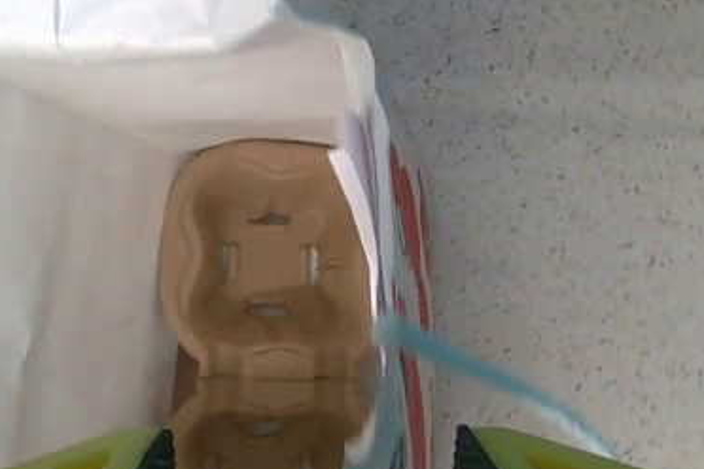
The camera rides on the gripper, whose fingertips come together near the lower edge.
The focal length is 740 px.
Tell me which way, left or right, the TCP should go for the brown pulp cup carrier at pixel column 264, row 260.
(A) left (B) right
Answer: A
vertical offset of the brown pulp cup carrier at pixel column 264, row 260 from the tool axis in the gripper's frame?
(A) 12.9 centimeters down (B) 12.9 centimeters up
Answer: A
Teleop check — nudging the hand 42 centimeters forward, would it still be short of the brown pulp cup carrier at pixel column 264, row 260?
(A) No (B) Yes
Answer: A
